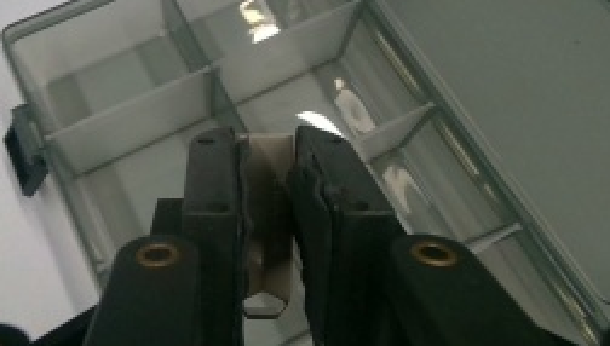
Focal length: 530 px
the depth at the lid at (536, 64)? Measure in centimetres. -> Roughly 25.1 cm from the viewpoint.
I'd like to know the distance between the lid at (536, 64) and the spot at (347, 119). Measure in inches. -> Approximately 3.6 in.
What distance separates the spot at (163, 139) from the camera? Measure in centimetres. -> Roughly 21.5 cm from the viewpoint.
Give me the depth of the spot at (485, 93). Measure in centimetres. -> Somewhere near 24.2 cm.
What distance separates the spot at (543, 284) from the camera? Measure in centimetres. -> 18.5 cm, roughly.
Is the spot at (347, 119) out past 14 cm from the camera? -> Yep.
